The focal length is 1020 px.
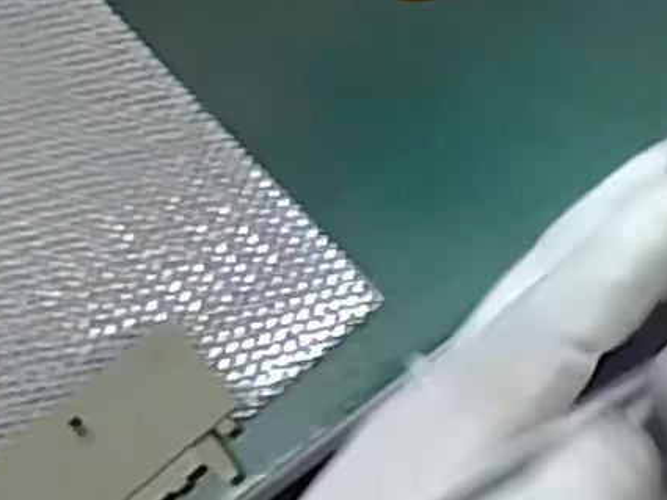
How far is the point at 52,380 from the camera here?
38.1cm

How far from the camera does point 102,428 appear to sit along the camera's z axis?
1.223 ft

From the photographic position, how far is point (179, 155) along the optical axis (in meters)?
0.395

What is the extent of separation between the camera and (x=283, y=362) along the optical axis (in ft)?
1.211

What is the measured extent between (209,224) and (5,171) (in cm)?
7.8

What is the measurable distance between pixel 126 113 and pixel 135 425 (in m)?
0.114

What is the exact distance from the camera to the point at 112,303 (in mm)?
385

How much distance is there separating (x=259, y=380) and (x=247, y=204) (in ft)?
0.210

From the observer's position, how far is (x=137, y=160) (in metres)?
0.396

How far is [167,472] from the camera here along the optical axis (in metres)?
0.362

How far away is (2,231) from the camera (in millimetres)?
403

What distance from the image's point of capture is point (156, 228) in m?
0.387

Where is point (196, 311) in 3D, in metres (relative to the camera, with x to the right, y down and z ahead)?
(-0.043, 0.021, 0.377)

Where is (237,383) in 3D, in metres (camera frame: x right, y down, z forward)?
(-0.029, 0.045, 0.368)

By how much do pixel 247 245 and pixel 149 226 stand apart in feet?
0.111

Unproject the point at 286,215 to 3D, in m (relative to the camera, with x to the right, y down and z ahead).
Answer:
(-0.014, -0.013, 0.385)
